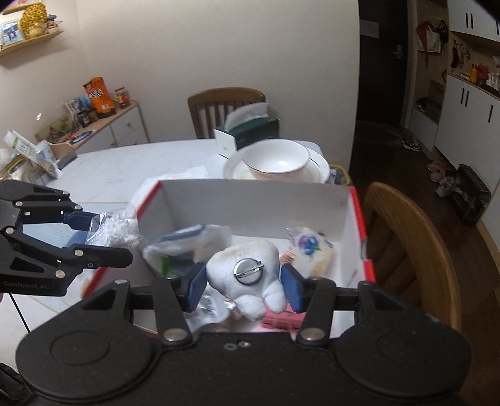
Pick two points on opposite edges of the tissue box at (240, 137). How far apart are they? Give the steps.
Actual size ≈ 16.3 cm
Endpoints: (217, 143), (279, 129)
Size in pixels = √((279 - 217)² + (143 - 129)²) = 64 px
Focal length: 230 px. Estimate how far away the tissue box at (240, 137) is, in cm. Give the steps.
Depth = focal length · actual size / size in pixels = 230 · 16.3 / 64 = 58.6 cm
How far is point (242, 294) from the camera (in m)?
0.139
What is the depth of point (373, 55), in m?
1.909
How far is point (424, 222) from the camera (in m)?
0.310
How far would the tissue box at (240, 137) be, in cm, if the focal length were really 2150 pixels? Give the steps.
Depth = focal length · actual size / size in pixels = 2150 · 16.3 / 64 = 547.6 cm
